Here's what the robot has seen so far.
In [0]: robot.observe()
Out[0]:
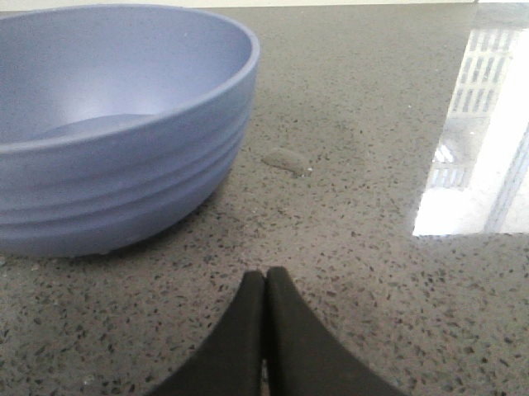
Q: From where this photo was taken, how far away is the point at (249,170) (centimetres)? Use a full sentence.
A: The range from the camera to the point at (249,170) is 22.2 cm.
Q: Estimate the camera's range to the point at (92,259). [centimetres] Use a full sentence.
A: Looking through the camera, the point at (92,259) is about 16.9 cm away.
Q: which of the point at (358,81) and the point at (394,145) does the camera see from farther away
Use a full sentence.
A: Looking at the point at (358,81) and the point at (394,145), the one further back is the point at (358,81).
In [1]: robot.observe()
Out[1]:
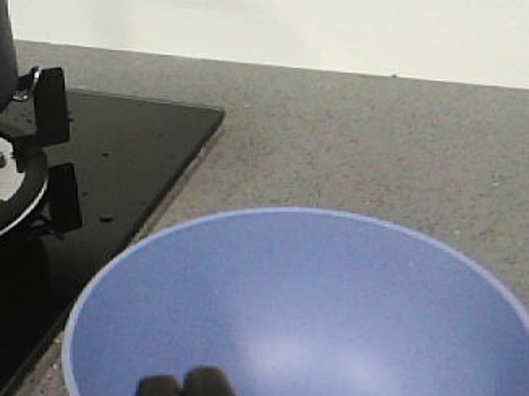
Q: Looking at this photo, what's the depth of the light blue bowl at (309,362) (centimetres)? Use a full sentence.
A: The scene depth at the light blue bowl at (309,362) is 33.3 cm.
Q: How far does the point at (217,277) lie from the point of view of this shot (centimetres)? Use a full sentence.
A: The point at (217,277) sits 33.2 cm from the camera.
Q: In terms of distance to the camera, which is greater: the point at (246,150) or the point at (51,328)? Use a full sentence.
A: Between the point at (246,150) and the point at (51,328), the more distant from the lens is the point at (246,150).
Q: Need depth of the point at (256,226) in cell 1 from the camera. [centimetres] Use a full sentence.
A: The range from the camera to the point at (256,226) in cell 1 is 33.9 cm.
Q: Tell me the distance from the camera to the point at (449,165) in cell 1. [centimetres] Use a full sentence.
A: The point at (449,165) in cell 1 sits 50.7 cm from the camera.
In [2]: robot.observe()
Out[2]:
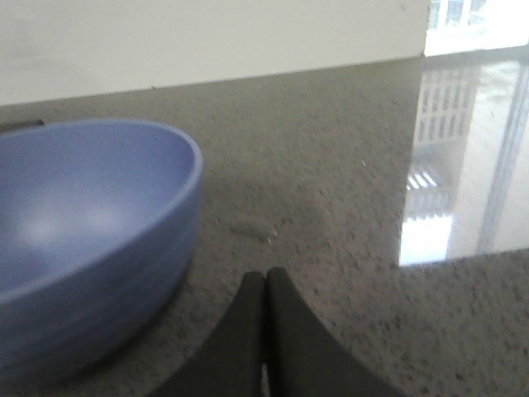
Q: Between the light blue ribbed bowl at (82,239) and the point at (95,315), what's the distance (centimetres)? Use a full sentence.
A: A string stretched from the light blue ribbed bowl at (82,239) to the point at (95,315) would measure 12.4 cm.
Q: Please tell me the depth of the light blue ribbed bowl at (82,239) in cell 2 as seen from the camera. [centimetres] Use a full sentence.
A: The light blue ribbed bowl at (82,239) in cell 2 lies at roughly 23.6 cm from the camera.
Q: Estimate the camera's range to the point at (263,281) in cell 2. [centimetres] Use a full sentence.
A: The scene depth at the point at (263,281) in cell 2 is 10.5 cm.
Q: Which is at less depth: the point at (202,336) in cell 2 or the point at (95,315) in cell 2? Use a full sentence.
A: Between the point at (202,336) in cell 2 and the point at (95,315) in cell 2, the lens is nearest to the point at (95,315) in cell 2.
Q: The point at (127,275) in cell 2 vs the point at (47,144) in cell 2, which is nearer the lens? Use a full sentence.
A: In the comparison between the point at (127,275) in cell 2 and the point at (47,144) in cell 2, the closer to the camera is the point at (127,275) in cell 2.
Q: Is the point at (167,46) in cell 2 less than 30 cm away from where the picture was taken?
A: Nope.
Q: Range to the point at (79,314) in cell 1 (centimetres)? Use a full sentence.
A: Measured from the camera, the point at (79,314) in cell 1 is 25.8 cm away.
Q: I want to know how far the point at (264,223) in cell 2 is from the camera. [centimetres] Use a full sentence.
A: Looking through the camera, the point at (264,223) in cell 2 is about 24.9 cm away.
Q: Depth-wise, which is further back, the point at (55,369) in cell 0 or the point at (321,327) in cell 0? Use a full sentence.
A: Between the point at (55,369) in cell 0 and the point at (321,327) in cell 0, the one lying at greater depth is the point at (55,369) in cell 0.
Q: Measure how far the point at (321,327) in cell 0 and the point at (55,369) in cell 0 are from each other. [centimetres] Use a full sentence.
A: Between the point at (321,327) in cell 0 and the point at (55,369) in cell 0, the distance is 9.8 cm.
